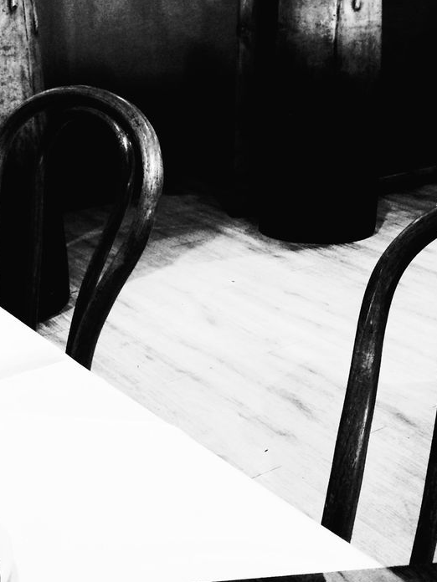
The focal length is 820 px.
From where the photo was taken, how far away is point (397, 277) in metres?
0.96

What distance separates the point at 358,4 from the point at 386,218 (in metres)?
1.08

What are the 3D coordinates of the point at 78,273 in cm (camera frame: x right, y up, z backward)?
(-57, 7, -336)

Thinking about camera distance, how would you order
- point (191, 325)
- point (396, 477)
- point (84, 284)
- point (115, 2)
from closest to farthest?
point (84, 284) → point (396, 477) → point (191, 325) → point (115, 2)

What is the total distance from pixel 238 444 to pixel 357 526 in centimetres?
44

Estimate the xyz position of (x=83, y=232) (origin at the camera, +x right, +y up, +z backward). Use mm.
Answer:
(-630, 270, -3827)

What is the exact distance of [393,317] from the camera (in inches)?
114

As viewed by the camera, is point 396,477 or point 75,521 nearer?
point 75,521

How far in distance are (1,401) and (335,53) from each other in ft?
9.36

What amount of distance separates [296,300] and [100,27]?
1.84m

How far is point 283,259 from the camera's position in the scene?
11.5 ft

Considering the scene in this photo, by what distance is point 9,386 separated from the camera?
0.85 m

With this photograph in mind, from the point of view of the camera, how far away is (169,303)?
3036 millimetres

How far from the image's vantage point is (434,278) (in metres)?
3.25

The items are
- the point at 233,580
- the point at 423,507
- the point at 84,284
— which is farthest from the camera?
the point at 84,284

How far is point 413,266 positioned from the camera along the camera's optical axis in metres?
3.35

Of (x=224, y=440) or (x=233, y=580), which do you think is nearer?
(x=233, y=580)

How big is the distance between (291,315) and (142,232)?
180 cm

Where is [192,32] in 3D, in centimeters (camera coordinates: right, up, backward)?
(-13, 132, -429)

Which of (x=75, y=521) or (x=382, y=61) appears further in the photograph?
(x=382, y=61)

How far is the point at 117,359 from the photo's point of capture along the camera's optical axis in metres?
2.59

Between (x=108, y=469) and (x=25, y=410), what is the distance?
0.45 ft

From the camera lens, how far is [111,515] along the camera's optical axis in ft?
2.13
